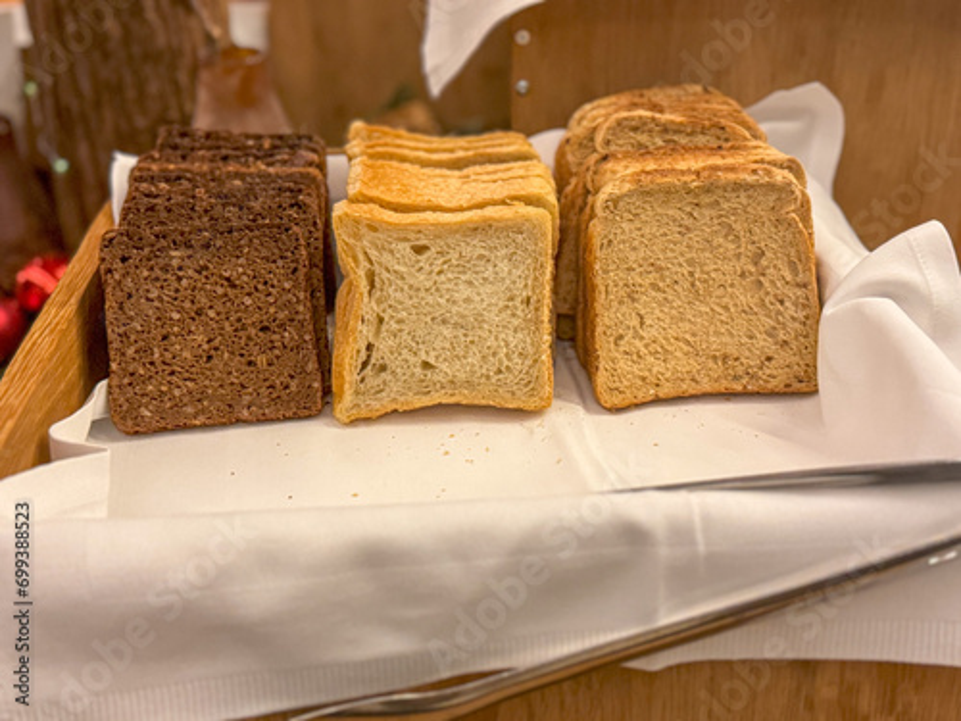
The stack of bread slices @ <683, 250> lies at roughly 684 millimeters from the camera.
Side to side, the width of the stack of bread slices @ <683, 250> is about 131 millimeters.
